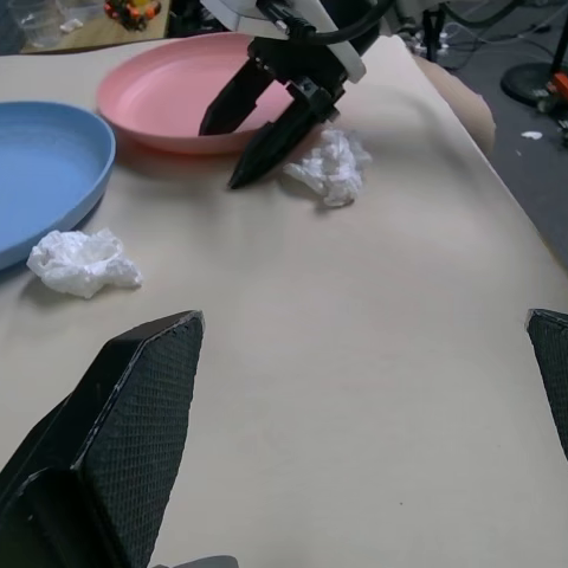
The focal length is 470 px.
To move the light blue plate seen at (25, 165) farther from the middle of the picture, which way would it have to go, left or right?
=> Left
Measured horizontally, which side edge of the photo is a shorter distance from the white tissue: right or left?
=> Left
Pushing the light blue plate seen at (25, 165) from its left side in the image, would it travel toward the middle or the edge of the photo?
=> The middle
